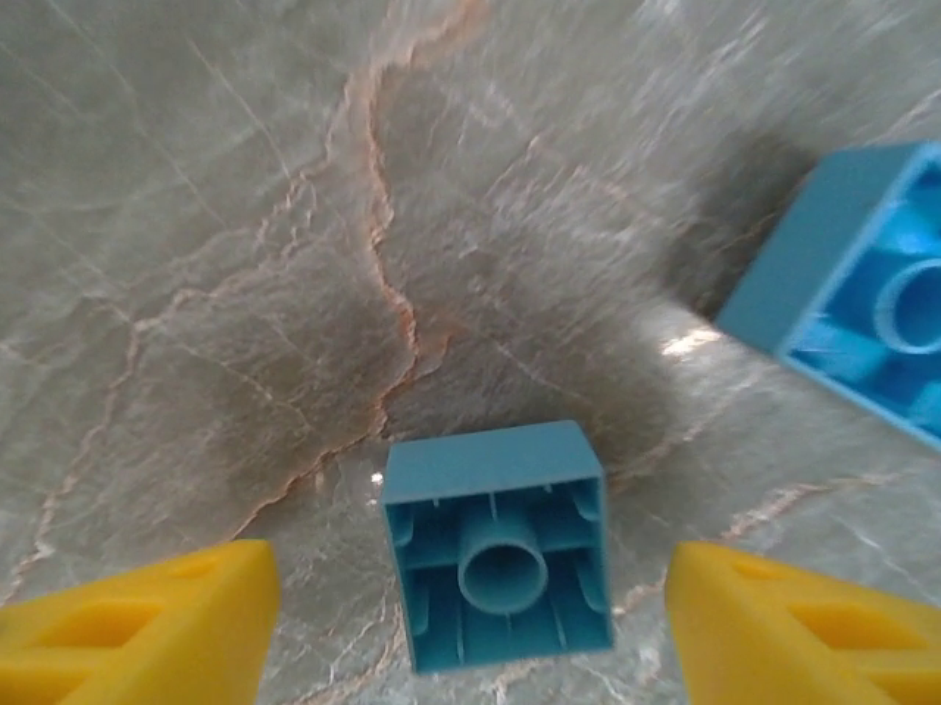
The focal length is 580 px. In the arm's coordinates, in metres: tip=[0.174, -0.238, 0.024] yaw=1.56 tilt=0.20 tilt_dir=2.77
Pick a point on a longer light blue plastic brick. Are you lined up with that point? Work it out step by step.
Longer light blue plastic brick: at (868, 316)
Spot straight below the gripper: (470, 567)
Gap right in the image ≈ 0.056 m
Gap up in the image ≈ 0.042 m
Image right, in the arm's axes = (cos(yaw), sin(yaw)) = (cos(1.56), sin(1.56)) = (0.011, 1.000)
Image up, in the arm's axes = (-sin(yaw), cos(yaw)) = (-1.000, 0.011)
Move = gap right * image right + gap up * image up = 0.056 * (0.011, 1.000) + 0.042 * (-1.000, 0.011) = (-0.041, 0.056) m
Target = tip + move = (0.174, -0.238) + (-0.041, 0.056) = (0.133, -0.182) m
Length of the move = sqrt((-0.041)^2 + 0.056^2) = 0.069 m
Lined up (within 0.02 m)? 0.069 >= 0.02, so no
